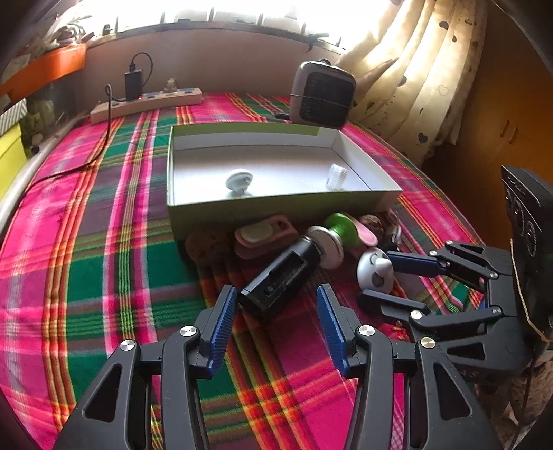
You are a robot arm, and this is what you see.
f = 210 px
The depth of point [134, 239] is 6 in.
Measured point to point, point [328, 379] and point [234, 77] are 26 in apart.
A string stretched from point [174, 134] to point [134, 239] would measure 5 in.
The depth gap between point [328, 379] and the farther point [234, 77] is 14 in.
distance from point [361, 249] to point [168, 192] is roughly 6 in
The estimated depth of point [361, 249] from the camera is 6 in.
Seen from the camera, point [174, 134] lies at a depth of 8 in.
